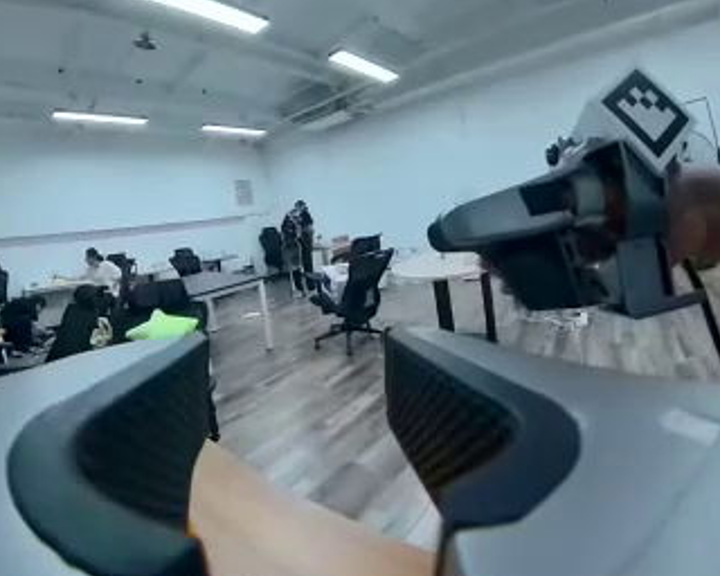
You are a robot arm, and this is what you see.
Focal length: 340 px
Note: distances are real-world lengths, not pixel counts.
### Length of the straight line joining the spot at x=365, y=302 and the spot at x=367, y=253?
approx 52.6 centimetres

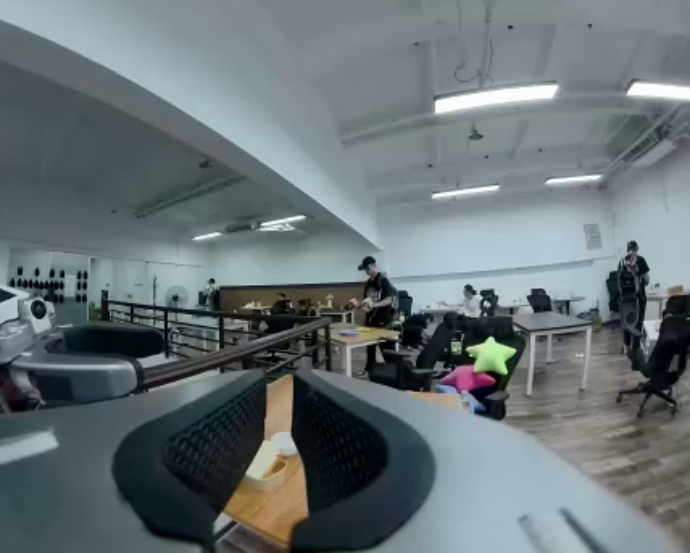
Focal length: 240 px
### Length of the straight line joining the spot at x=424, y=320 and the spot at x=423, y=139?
approx 369.5 centimetres

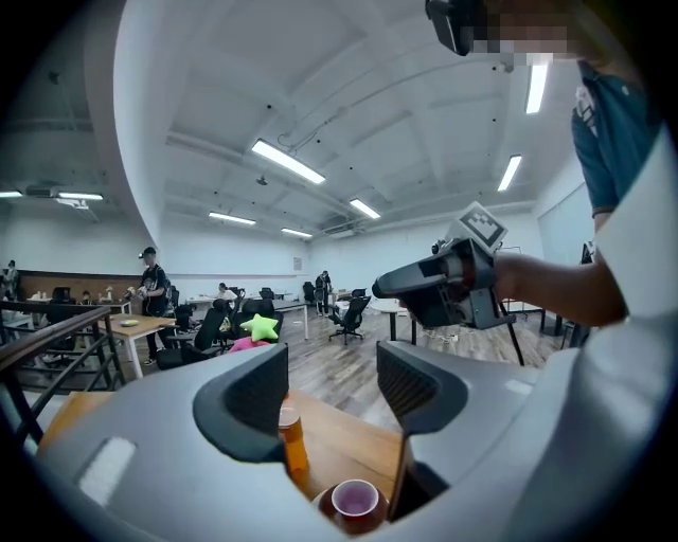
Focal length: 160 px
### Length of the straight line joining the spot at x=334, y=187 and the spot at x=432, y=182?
approx 295.3 centimetres

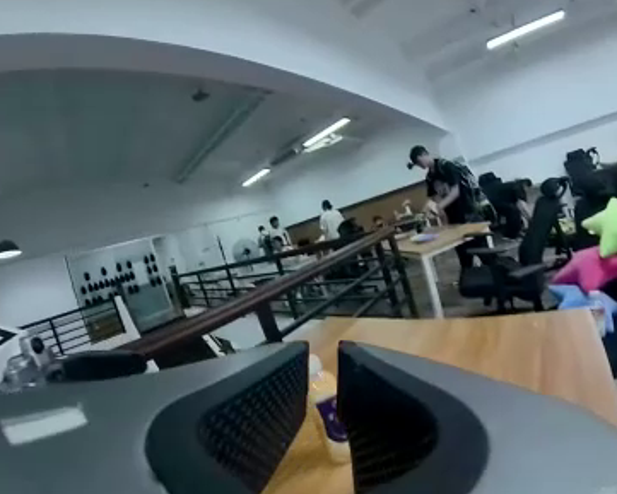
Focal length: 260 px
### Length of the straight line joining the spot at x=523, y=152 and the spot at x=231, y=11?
approx 560.3 centimetres

